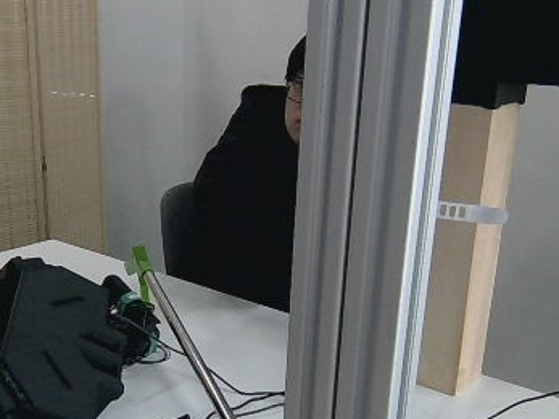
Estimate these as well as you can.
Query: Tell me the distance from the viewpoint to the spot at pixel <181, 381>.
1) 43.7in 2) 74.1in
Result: 1
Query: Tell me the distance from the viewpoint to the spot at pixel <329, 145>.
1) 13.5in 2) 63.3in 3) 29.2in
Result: 1
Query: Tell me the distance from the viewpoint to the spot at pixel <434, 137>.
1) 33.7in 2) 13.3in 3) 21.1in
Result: 2
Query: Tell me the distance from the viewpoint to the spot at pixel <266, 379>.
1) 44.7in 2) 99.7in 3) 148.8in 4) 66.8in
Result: 1
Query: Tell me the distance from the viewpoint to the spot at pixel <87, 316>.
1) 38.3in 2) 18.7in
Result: 1
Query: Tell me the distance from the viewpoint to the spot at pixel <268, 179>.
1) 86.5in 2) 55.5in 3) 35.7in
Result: 2
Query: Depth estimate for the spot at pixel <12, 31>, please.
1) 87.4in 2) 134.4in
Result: 1
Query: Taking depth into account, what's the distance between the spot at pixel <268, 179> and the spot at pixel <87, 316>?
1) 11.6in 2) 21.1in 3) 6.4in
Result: 2
